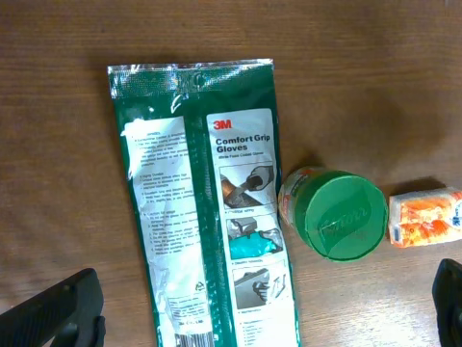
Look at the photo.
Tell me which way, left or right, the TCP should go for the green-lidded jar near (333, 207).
Right
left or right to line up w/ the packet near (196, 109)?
Left
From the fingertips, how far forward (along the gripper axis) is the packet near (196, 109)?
7.8 inches
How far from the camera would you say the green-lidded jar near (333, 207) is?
8.9 inches
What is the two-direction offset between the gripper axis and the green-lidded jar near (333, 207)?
2.1 inches right / 1.9 inches down
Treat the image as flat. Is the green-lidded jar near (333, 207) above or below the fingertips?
Above
